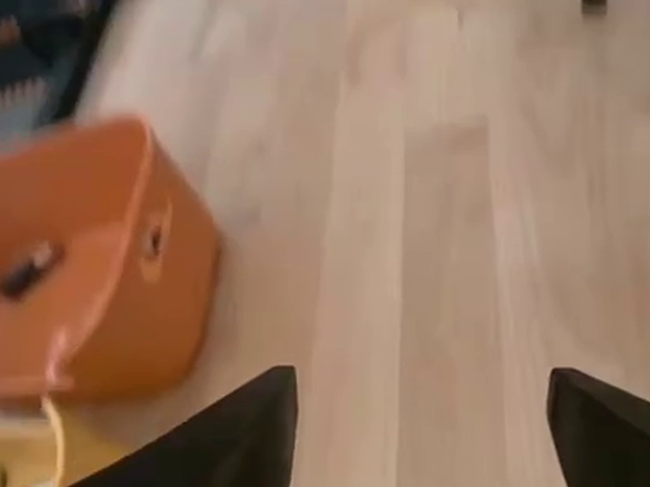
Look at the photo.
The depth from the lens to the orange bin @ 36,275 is 379 mm.
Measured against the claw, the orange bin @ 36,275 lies left.
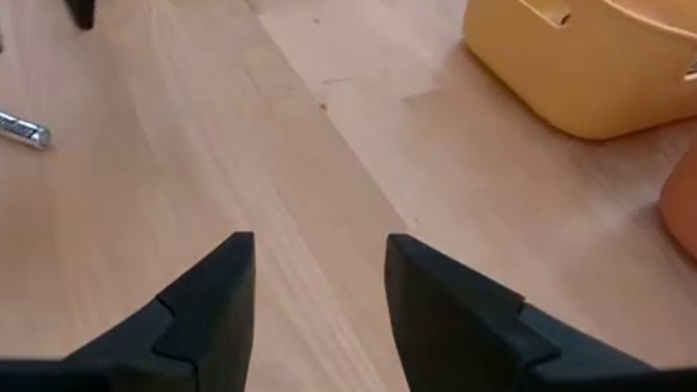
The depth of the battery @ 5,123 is 233 mm.
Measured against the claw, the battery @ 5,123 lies left.
